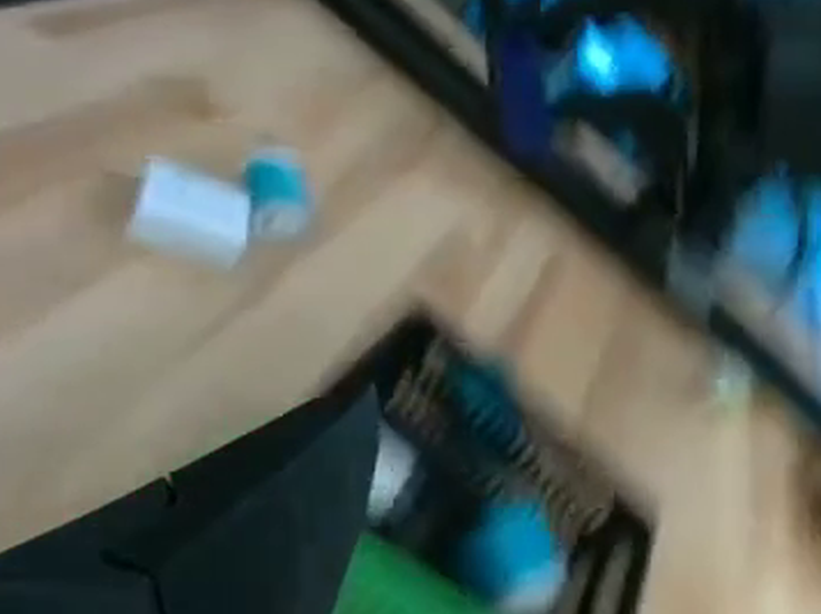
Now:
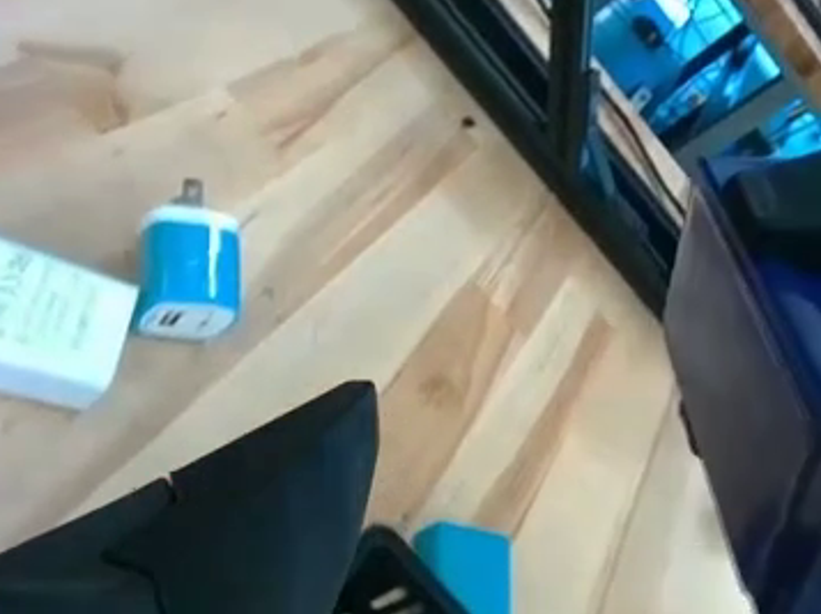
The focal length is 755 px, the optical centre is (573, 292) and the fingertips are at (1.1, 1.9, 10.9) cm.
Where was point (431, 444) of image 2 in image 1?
[448, 310]
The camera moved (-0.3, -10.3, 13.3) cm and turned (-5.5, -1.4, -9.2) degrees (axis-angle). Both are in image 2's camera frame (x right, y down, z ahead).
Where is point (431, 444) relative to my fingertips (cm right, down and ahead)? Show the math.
Same point in image 1: (448, 310)
Lens distortion: small
With the camera's turn undone = (448, 310) rotated by (5.5, 1.4, 9.2) degrees = (471, 219)
Parallax in y = 219 - 444 = -225 px
Pixels from centre = 219 - 292 = -73 px
Depth = (focal length * move down - pixels from centre * move ahead) / parallax = (755 * (-10.3) - (-73) * 13.3) / (-225) = (-7776.5 - (-970.9)) / (-225) = -6805.6 / (-225) = 30.2 cm
Right of the camera = (x - centre x) * depth / focal length = (431 - 573) * 30.2 / 755 = -5.7 cm
Down from the camera = (y - centre y) * depth / focal length = (444 - 292) * 30.2 / 755 = 6.1 cm
Offset = (right, down, depth) - fingertips = (-5.7, 6.1, 30.2) - (1.1, 1.9, 10.9) = (-6.8, 4.2, 19.3) cm
Between the fingers? no
